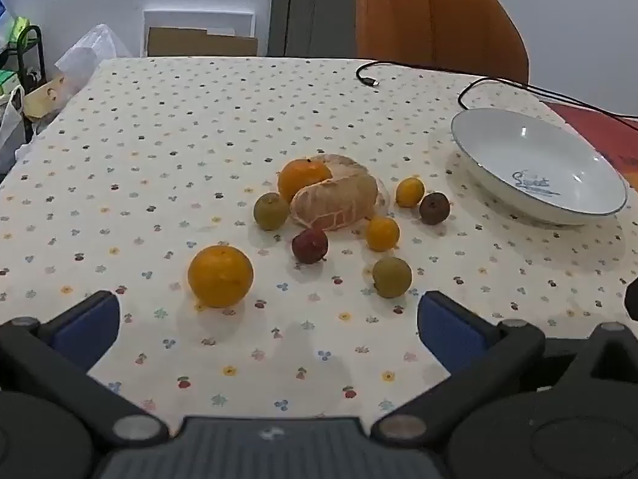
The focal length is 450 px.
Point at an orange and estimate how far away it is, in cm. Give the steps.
Position in the image: (219, 271)
Endpoints: (192, 289), (249, 261)
Apparent size = sqrt((249 - 192)^2 + (289 - 261)^2) = 64 px
Real size: about 3.8 cm
Distance from the camera = focal length * real size / apparent size = 450 * 3.8 / 64 = 26.7 cm
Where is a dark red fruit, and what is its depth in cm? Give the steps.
Position in the image: (311, 243)
Endpoints: (295, 256), (326, 236)
Apparent size = sqrt((326 - 295)^2 + (256 - 236)^2) = 37 px
Real size: about 2.5 cm
Distance from the camera = focal length * real size / apparent size = 450 * 2.5 / 37 = 30.4 cm
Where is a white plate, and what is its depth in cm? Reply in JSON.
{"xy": [541, 169], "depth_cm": 44.9}
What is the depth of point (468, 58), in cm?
88.5
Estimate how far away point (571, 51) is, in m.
1.173
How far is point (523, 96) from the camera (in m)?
0.667
